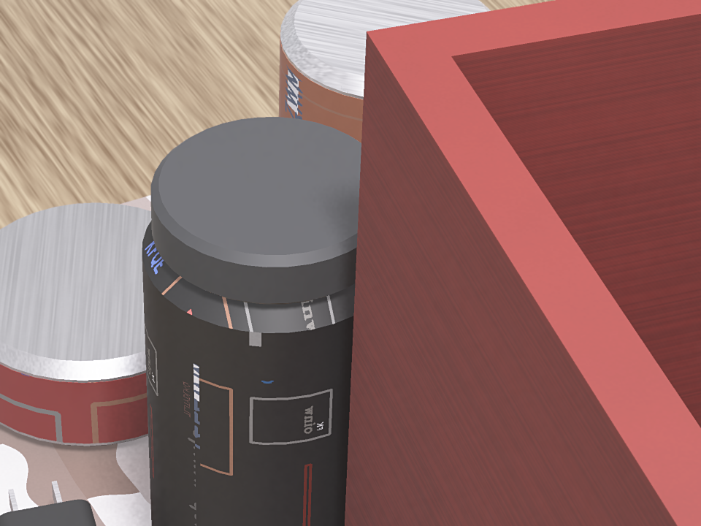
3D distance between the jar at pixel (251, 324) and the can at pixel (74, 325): 15.9 cm
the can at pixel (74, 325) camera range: 66.6 cm
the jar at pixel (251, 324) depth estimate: 51.9 cm
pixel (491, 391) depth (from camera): 42.7 cm
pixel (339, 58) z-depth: 62.7 cm
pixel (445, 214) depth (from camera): 43.4 cm
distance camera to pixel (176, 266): 52.3 cm
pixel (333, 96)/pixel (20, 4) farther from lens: Pixel (20, 4)
